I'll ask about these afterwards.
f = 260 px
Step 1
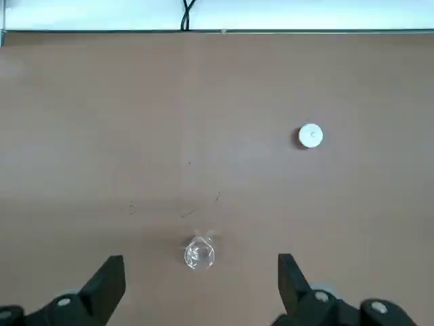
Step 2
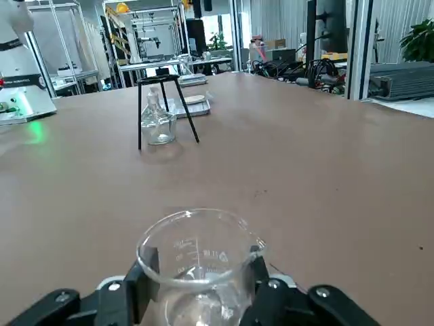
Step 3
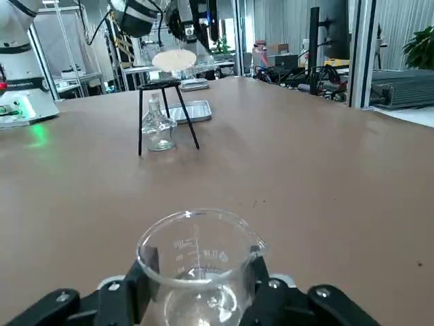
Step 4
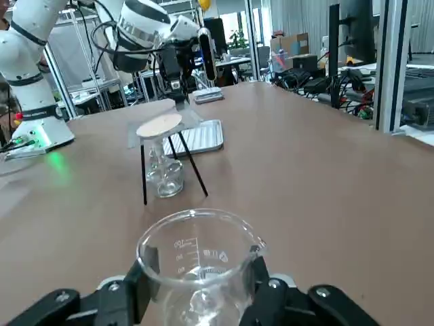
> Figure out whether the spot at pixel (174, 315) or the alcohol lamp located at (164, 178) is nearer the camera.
The spot at pixel (174, 315)
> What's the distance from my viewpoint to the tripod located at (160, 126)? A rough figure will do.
About 17 in
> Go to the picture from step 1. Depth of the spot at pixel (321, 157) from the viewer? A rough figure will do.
About 24 in
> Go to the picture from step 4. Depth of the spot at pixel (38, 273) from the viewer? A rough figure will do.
About 14 in
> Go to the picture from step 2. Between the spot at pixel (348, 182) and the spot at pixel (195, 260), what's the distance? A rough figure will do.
About 9 in
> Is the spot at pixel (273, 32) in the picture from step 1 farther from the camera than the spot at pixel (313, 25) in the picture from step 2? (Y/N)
N
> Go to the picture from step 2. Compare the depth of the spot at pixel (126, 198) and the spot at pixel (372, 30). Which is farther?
The spot at pixel (372, 30)
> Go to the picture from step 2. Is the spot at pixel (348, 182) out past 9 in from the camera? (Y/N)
Y
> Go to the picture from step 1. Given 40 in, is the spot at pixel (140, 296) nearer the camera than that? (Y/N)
Y
